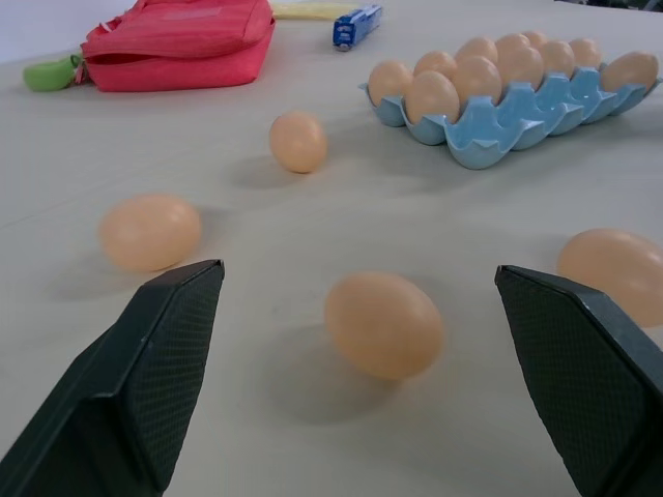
[request] Let me know whether the spot at pixel (600, 368) is farther from the camera than 10cm.
[reply] No.
[request] Find out if the spot at pixel (177, 82) is farther than 20cm from the camera
[reply] Yes.
[request] How far does the camera sit from the spot at pixel (552, 258), in cm?
[reply] About 20.8cm.
[request] Of the two, the spot at pixel (288, 345) and the spot at pixel (447, 70), which one is farther back?
[reply] The spot at pixel (447, 70).
[request] Tell me how far into the scene the spot at pixel (353, 111) sits, measured from the camera. Answer in cm.
[reply] Estimated at 37.2cm.
